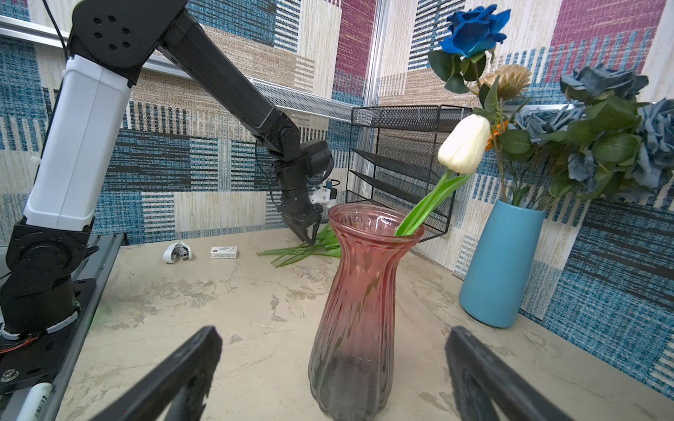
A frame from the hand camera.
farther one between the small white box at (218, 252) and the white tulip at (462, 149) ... The small white box
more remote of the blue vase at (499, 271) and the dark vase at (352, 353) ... The blue vase
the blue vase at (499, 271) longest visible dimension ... 20.9 centimetres
